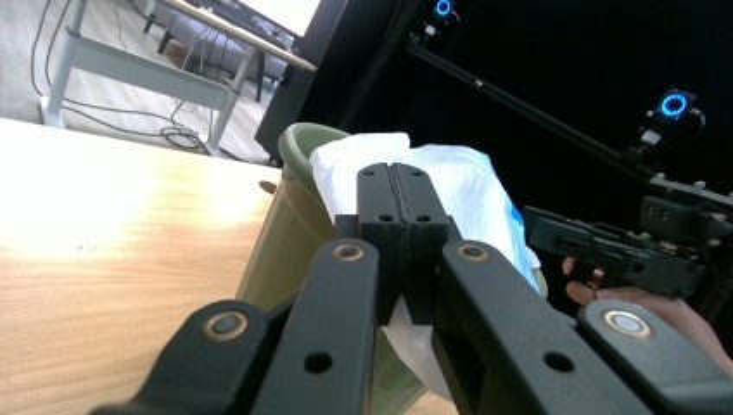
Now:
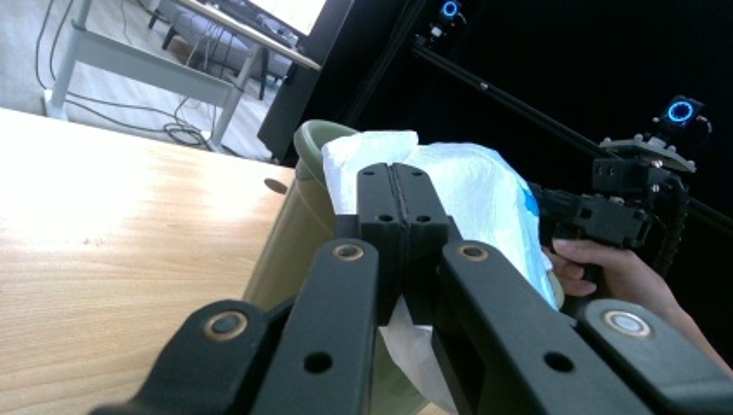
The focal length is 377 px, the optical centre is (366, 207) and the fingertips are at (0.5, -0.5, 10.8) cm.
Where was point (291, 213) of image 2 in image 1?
[277, 214]
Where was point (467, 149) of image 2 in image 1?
[459, 154]
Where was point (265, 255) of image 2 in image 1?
[255, 255]
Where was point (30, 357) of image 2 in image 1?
[24, 362]
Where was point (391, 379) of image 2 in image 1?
[382, 373]
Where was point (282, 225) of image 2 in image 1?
[270, 226]
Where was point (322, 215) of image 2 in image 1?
[306, 217]
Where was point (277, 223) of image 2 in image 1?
[265, 225]
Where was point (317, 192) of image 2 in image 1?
[300, 194]
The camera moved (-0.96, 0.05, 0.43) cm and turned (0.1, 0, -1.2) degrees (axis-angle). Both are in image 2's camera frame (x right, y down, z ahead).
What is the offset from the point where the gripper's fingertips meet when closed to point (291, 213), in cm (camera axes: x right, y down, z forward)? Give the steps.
In image 1: (277, 214)
Lens distortion: small
With the camera's turn undone = (277, 214) rotated by (-0.1, 0, 1.2) degrees = (277, 213)
Disparity in x = 277 - 291 = -14 px
Pixels from centre = 277 - 366 = -89 px
Depth = (focal length * move right - pixels from centre * move ahead) / disparity = (377 * (-0.96) - (-89) * 0.43) / (-14) = (-361.92 - (-38.27)) / (-14) = -323.65 / (-14) = 23.1 cm
Right of the camera = (x - centre x) * depth / focal length = (291 - 366) * 23.1 / 377 = -4.6 cm
Down from the camera = (y - centre y) * depth / focal length = (213 - 207) * 23.1 / 377 = 0.4 cm
Offset = (right, down, depth) - fingertips = (-4.6, 0.4, 23.1) - (0.5, -0.5, 10.8) = (-5.1, 0.9, 12.3) cm
Between the fingers? no
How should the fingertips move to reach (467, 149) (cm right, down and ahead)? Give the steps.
In image 1: (459, 154)
Lens distortion: small
With the camera's turn undone = (459, 154) rotated by (-0.1, 0, 1.2) degrees = (460, 157)
Disparity in y = 157 - 149 = 8 px, too small to triangulate
Depth ~ 17.3 cm
Right of the camera = (x - centre x) * depth / focal length = (467 - 366) * 17.3 / 377 = 4.6 cm
Down from the camera = (y - centre y) * depth / focal length = (149 - 207) * 17.3 / 377 = -2.7 cm
Offset = (right, down, depth) - fingertips = (4.6, -2.7, 17.3) - (0.5, -0.5, 10.8) = (4.1, -2.2, 6.5) cm
Between the fingers? no
